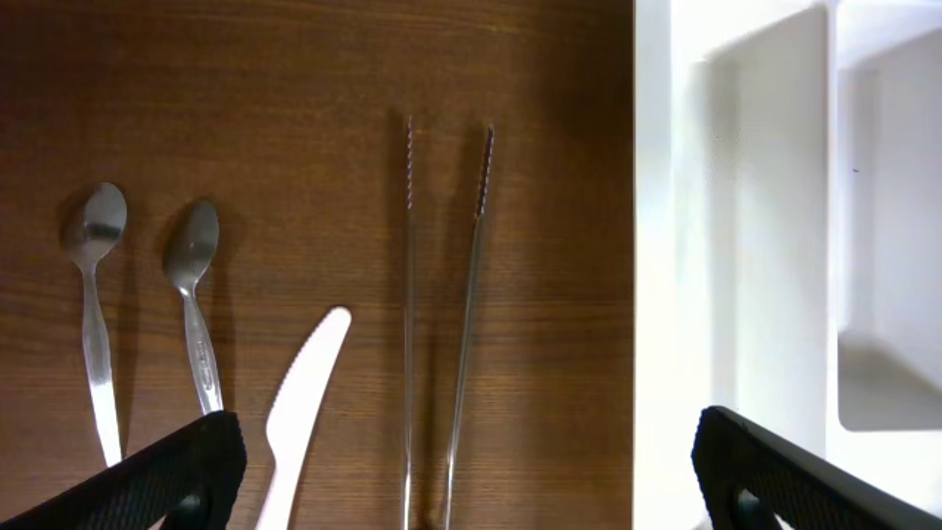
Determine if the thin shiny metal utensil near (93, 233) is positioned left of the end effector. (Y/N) Y
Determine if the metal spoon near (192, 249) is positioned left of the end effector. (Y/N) Y
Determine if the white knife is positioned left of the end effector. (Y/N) Y
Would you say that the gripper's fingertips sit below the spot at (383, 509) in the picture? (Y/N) N
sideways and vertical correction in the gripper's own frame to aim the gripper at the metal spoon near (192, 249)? left: 13.7 cm, then down: 2.3 cm
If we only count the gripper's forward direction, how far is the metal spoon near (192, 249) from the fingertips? about 14.2 cm
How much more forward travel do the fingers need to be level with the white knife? about 11.3 cm
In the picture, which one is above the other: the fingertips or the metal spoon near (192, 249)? the metal spoon near (192, 249)
